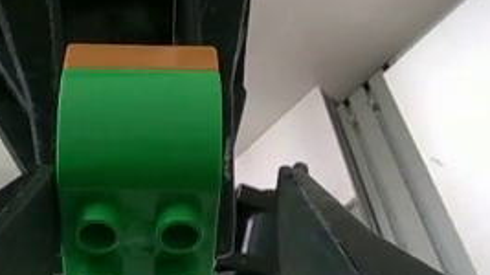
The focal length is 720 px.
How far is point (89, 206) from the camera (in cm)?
13.9
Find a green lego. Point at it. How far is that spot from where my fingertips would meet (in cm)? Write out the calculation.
Where the fingertips would meet: pixel (165, 182), depth ≈ 14.9 cm
Green lego: pixel (138, 136), depth ≈ 13.8 cm
Ahead = object depth − fingertip depth = 13.8 − 14.9 = -1.1 cm
Right of the fingertips ≈ -0.5 cm
Down from the fingertips ≈ -1.0 cm
Total distance = √(ahead² + right² + down²) = √((-1.1)² + (-0.5)² + (-1.0)²) = 1.6 cm
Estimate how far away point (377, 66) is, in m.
0.821
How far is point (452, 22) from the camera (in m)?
0.715
